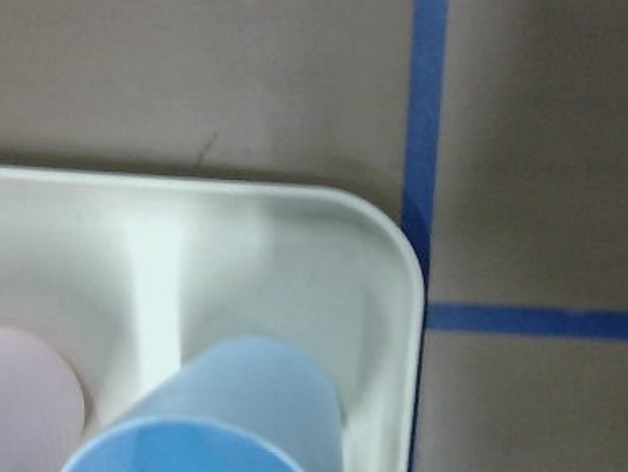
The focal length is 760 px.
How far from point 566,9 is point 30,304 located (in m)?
0.20

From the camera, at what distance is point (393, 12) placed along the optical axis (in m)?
0.23

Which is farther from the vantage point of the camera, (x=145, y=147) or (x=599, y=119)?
(x=145, y=147)

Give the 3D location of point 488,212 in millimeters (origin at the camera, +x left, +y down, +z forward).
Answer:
(-55, -7, 238)

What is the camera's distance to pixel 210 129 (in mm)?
244

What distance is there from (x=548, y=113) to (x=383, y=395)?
0.342 ft

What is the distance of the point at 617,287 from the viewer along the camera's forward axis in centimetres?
23.8

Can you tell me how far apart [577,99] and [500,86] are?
0.076 feet

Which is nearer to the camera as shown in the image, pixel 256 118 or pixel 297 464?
pixel 297 464

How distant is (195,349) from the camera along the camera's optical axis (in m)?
0.26

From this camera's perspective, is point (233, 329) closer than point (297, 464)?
No

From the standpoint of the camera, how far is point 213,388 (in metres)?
0.20

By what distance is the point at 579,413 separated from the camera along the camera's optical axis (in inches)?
9.84

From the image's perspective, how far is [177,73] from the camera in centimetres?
24.1

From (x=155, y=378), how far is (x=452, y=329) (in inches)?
4.06

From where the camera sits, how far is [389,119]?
235mm

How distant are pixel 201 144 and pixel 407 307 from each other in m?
0.08

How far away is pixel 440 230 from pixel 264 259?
58 mm

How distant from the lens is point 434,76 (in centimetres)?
23.1

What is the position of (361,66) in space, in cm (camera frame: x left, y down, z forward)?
(-1.5, -5.1, 23.3)

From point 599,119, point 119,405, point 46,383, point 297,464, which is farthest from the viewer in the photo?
point 119,405

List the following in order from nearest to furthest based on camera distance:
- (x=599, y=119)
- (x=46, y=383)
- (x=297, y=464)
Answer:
(x=297, y=464)
(x=599, y=119)
(x=46, y=383)

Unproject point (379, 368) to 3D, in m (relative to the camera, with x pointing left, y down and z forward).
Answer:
(-0.022, 0.044, 0.251)
